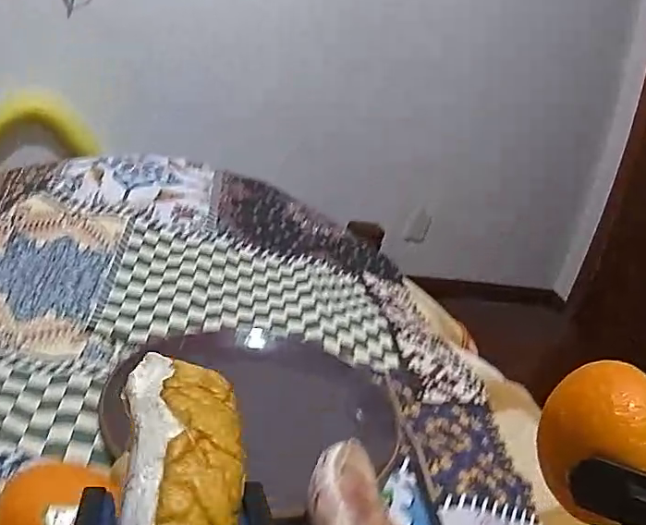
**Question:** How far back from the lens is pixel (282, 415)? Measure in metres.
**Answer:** 0.38 m

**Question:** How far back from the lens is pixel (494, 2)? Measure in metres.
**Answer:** 1.65 m

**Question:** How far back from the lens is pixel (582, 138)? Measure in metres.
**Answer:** 2.05 m

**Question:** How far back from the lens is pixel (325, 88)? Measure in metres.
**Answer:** 1.58 m

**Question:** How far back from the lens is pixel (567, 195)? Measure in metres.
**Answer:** 2.17 m

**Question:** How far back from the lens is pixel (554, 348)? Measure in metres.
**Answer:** 2.09 m

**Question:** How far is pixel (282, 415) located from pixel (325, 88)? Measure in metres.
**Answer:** 1.35 m

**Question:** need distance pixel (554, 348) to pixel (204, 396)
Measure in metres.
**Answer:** 2.21 m

